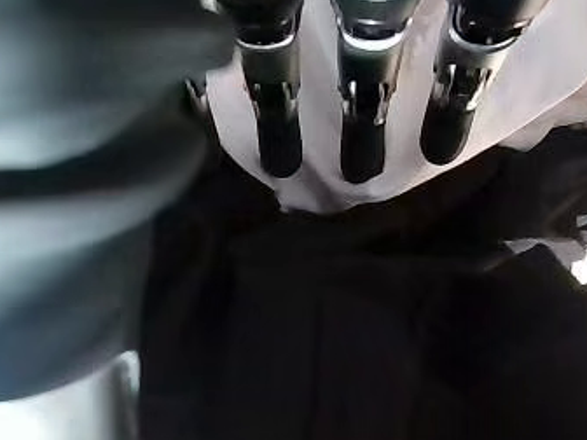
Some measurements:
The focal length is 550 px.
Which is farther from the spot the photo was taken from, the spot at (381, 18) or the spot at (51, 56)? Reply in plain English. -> I'd go with the spot at (381, 18).
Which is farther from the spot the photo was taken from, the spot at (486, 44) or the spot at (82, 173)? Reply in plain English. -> I'd go with the spot at (486, 44).
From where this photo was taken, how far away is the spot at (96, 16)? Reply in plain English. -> It's roughly 49 millimeters from the lens.
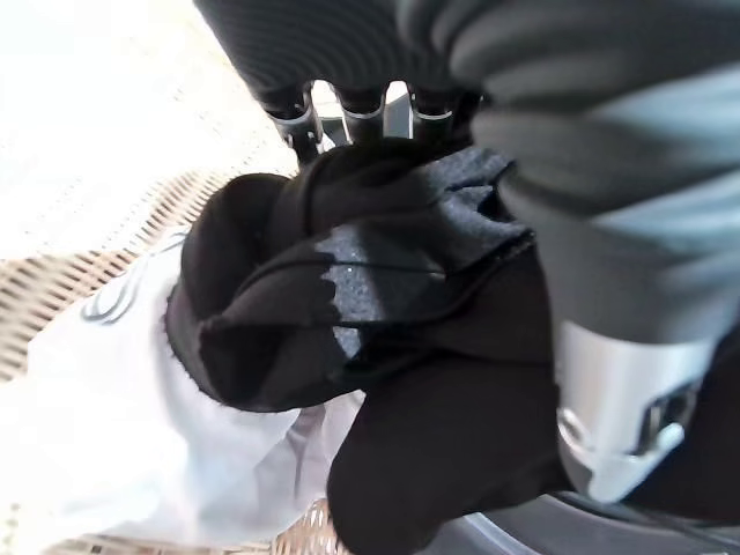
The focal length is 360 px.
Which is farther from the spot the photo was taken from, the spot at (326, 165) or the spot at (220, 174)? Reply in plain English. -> I'd go with the spot at (220, 174).
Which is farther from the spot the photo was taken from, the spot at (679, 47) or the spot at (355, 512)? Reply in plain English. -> I'd go with the spot at (355, 512).
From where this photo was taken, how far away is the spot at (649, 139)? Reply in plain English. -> It's roughly 44 millimeters from the lens.
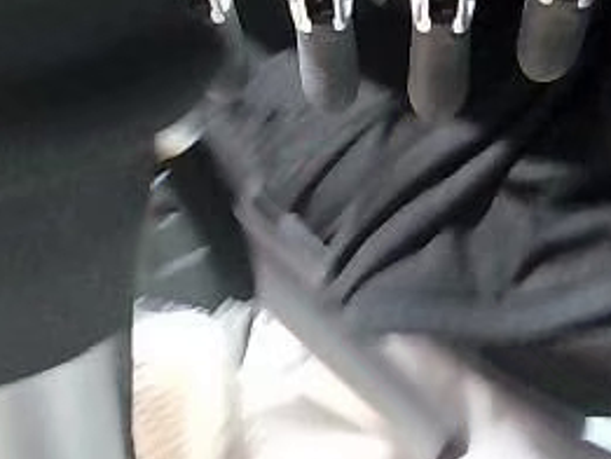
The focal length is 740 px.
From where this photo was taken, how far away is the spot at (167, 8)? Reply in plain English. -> It's roughly 63 millimeters from the lens.
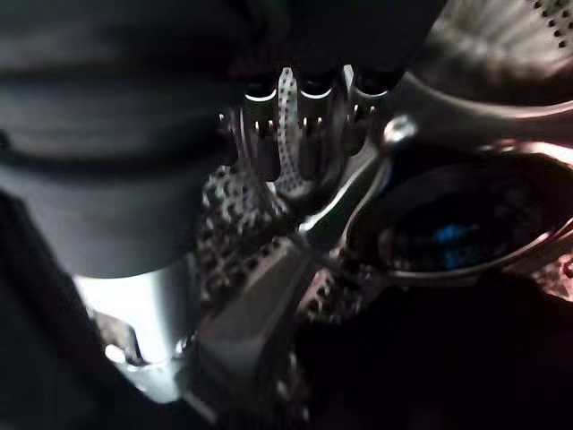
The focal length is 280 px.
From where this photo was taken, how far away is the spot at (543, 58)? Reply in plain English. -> It's roughly 142 millimeters from the lens.
